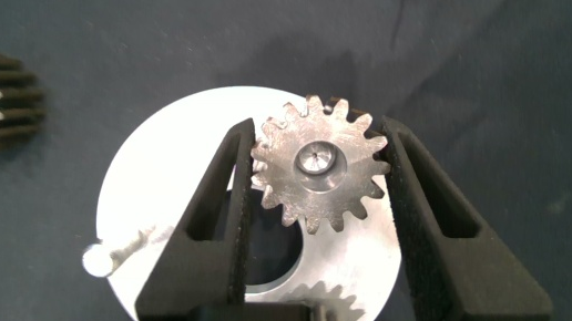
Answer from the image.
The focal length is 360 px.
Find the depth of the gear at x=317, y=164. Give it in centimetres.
about 11 centimetres
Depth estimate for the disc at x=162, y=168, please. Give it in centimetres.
about 16 centimetres
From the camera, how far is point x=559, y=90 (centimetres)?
about 15 centimetres
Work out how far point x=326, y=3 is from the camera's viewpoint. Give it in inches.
about 6 inches
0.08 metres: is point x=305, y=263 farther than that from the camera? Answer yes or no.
yes
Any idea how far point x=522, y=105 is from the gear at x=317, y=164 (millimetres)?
about 102 millimetres
